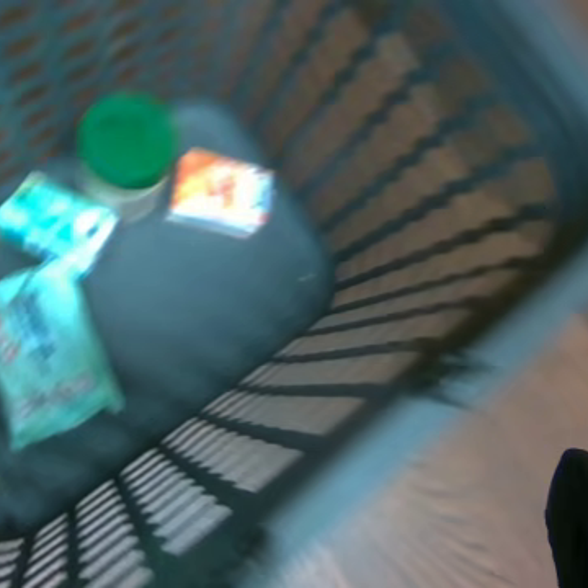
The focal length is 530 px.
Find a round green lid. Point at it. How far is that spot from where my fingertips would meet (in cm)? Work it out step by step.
Where the fingertips would meet: pixel (226, 483), depth ≈ 9.5 cm
Round green lid: pixel (126, 133), depth ≈ 36.6 cm
Forward = object depth − fingertip depth = 36.6 − 9.5 = 27.1 cm
Right of the fingertips ≈ -7.2 cm
Down from the fingertips ≈ -14.6 cm
Distance = √(forward² + right² + down²) = √(27.1² + (-7.2)² + (-14.6)²) = 31.6 cm
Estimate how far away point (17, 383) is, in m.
0.368
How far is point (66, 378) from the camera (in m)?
0.377
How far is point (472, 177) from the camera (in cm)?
31.6
